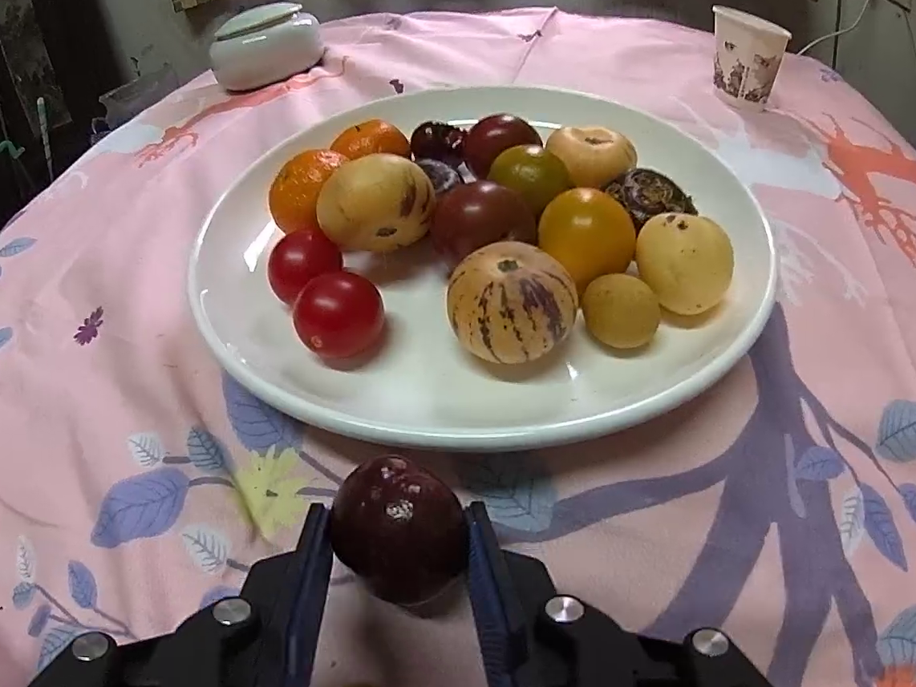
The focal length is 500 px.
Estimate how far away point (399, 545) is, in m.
0.106
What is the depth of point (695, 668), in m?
0.059
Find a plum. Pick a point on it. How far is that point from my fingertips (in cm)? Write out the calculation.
Where the fingertips would meet: pixel (405, 530), depth ≈ 12.9 cm
Plum: pixel (399, 539), depth ≈ 10.7 cm
Forward = object depth - fingertip depth = 10.7 - 12.9 = -2.2 cm
Right of the fingertips ≈ -0.2 cm
Down from the fingertips ≈ -0.4 cm
Total distance = sqrt(forward^2 + right^2 + down^2) = sqrt((-2.2)^2 + (-0.2)^2 + (-0.4)^2) = 2.2 cm
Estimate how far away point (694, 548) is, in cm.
12.1
